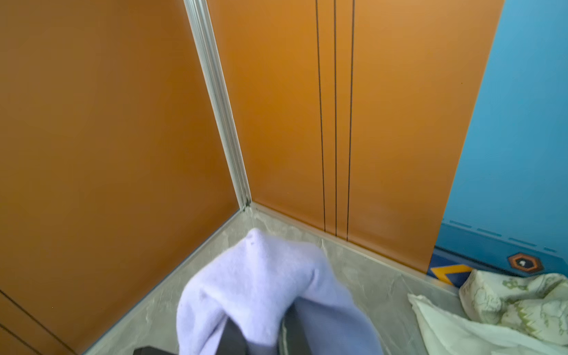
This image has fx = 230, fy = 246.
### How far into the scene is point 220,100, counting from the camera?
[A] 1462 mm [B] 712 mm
[B]

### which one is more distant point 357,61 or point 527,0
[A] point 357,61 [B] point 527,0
[A]

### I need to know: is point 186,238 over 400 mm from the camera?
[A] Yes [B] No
[A]

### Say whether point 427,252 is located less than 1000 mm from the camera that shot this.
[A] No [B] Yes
[B]

